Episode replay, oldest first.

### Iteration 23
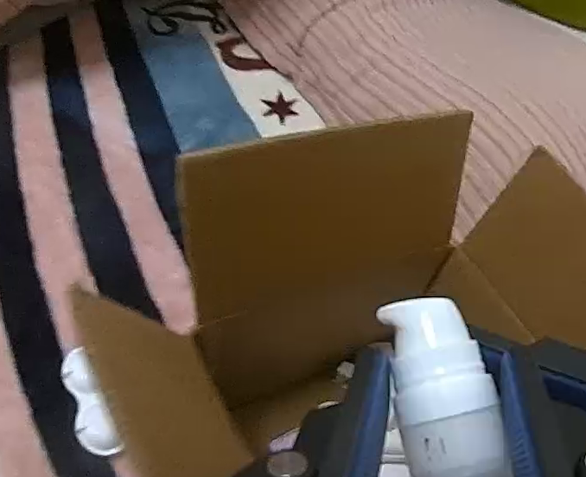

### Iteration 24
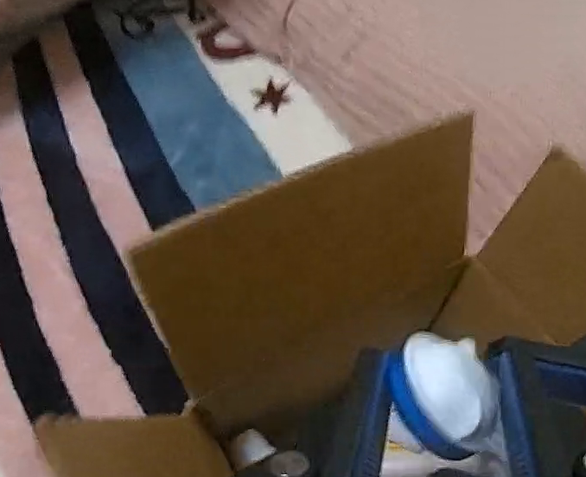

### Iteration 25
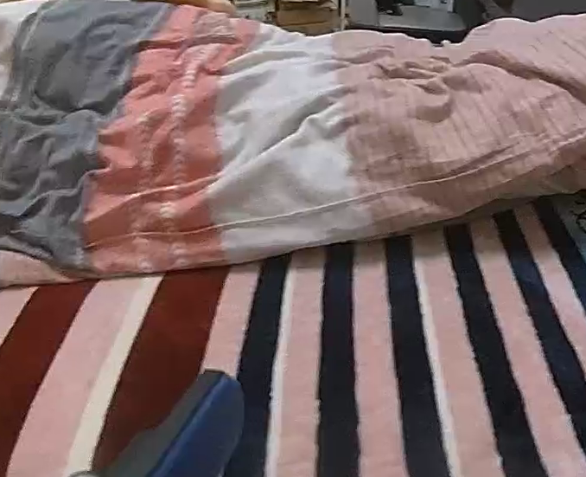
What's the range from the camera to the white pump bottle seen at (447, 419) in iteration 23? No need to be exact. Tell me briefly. Close to 10 cm.
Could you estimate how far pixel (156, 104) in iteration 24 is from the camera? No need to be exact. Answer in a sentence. Its depth is about 40 cm.
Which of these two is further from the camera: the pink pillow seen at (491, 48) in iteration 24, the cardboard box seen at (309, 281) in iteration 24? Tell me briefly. Looks like the pink pillow.
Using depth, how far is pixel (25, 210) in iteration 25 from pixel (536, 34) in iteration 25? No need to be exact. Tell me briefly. Around 66 cm.
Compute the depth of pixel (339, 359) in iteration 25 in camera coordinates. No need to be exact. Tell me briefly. Somewhere near 45 cm.
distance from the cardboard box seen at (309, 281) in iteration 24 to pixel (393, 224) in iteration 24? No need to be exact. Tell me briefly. Approximately 4 cm.
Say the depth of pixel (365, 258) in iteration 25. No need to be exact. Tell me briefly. Somewhere near 58 cm.
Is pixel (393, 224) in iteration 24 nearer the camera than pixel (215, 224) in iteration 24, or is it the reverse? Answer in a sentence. Pixel (215, 224) in iteration 24 is in front.
